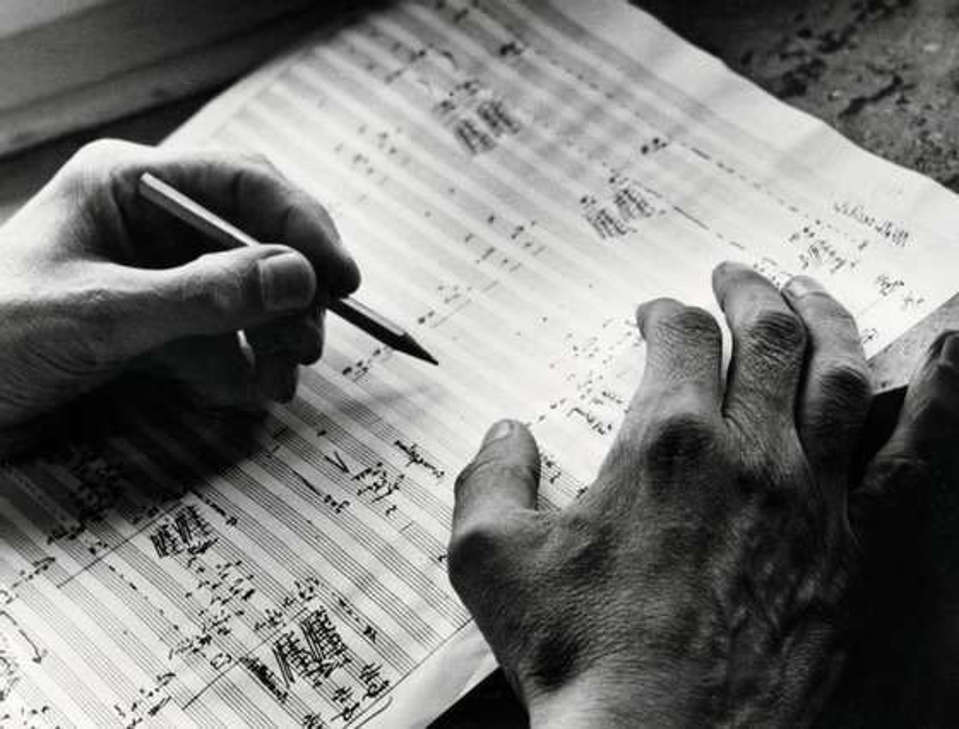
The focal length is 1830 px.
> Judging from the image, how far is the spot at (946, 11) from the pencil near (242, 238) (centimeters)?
Roughly 25.8 centimeters in a straight line.
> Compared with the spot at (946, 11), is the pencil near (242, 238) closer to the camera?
yes
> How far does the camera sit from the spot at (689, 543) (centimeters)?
Depth: 46.2 centimeters.
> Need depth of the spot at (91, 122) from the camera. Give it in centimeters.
62.7 centimeters, roughly.
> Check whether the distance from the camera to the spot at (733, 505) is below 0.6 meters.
yes
